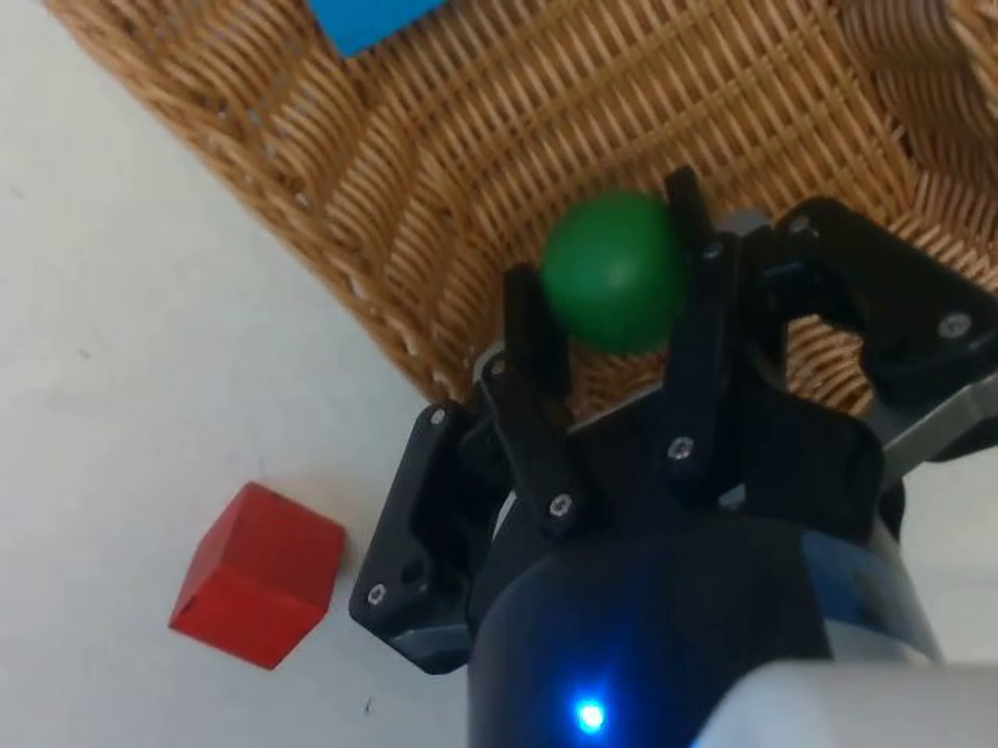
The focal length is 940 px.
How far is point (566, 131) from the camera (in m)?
0.299
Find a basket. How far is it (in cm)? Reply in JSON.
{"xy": [417, 164], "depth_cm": 30.7}
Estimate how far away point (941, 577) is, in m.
0.438
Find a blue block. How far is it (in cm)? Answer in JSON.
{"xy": [359, 30], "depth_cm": 22.7}
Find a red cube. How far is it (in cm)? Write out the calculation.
Pixel: (261, 575)
Edge pixels: (229, 652), (296, 503)
Apparent size = √((296 - 229)² + (652 - 503)²) = 163 px
Actual size ≈ 6.8 cm
Depth = focal length × actual size / apparent size = 940 × 6.8 / 163 = 39.2 cm
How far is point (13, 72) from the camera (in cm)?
30.7
